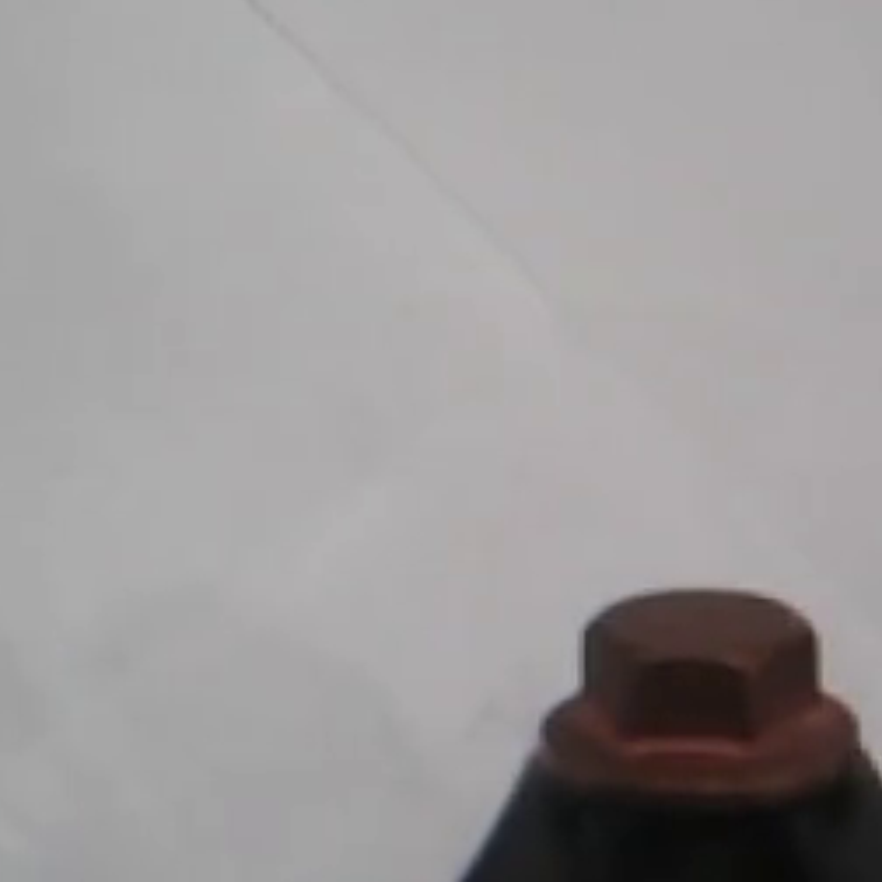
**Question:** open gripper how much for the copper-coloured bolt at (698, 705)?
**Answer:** The copper-coloured bolt at (698, 705): about 1.7 cm.

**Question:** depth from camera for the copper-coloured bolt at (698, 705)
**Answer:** Approximately 10.6 cm.

